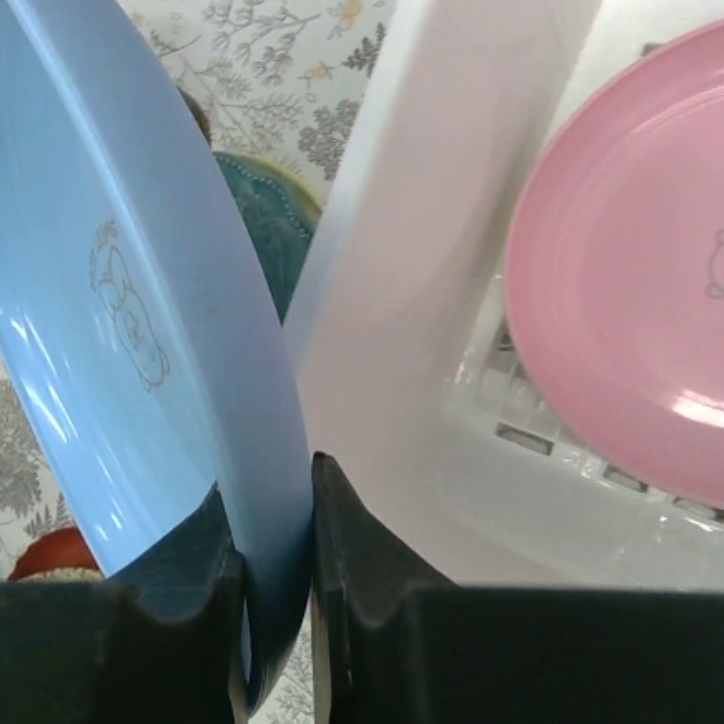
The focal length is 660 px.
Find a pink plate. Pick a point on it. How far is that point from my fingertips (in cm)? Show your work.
Where the fingertips would meet: pixel (285, 469), depth ~ 14.9 cm
Pink plate: pixel (666, 252), depth ~ 28.0 cm
Forward = object depth - fingertip depth = 28.0 - 14.9 = 13.1 cm
Right of the fingertips ~ 16.3 cm
Down from the fingertips ~ -7.7 cm
Straight-line distance = sqrt(forward**2 + right**2 + down**2) = sqrt(13.1**2 + 16.3**2 + (-7.7)**2) = 22.3 cm
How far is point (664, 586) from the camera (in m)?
0.290
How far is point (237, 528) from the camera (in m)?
0.094
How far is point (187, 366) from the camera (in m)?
0.084
